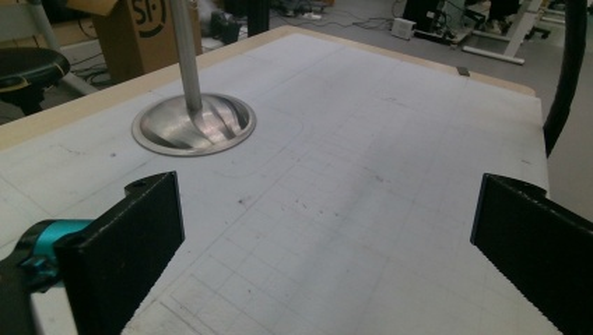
line length the surface at column 28, row 110 to the surface at column 488, row 309 = 1.23 m
lens-to-surface at column 488, row 309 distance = 0.22 m
the surface at column 80, row 150 camera distance = 0.32 m
